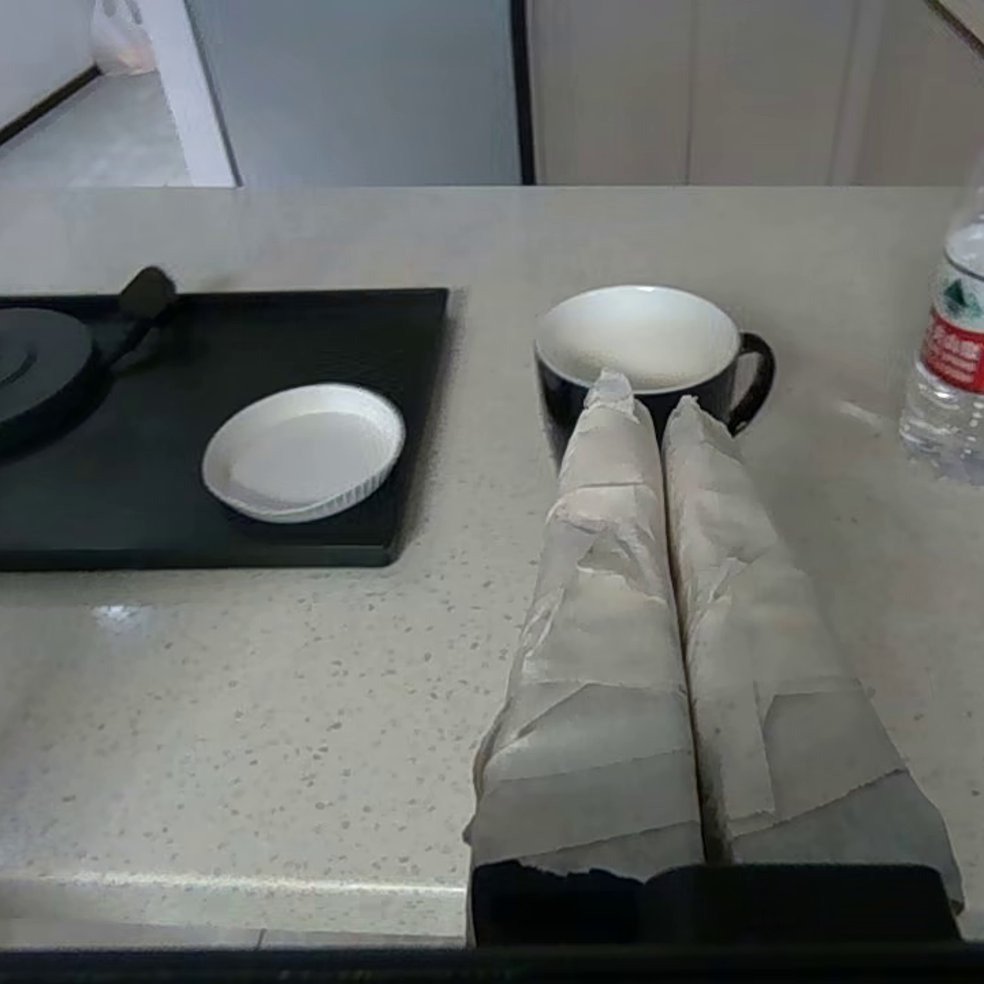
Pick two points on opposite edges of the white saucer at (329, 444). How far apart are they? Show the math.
Physical size ≈ 10.4 cm
Opposite edges: (206, 486), (402, 421)
Apparent size = sqrt((402 - 206)^2 + (486 - 421)^2) = 206 px
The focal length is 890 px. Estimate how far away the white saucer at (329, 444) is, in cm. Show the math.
Depth = focal length * physical size / apparent size = 890 * 10.4 / 206 = 44.9 cm
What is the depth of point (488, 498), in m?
0.45
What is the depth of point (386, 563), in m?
0.42
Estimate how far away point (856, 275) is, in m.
0.60
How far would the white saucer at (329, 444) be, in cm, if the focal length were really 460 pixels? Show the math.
Depth = focal length * physical size / apparent size = 460 * 10.4 / 206 = 23.2 cm
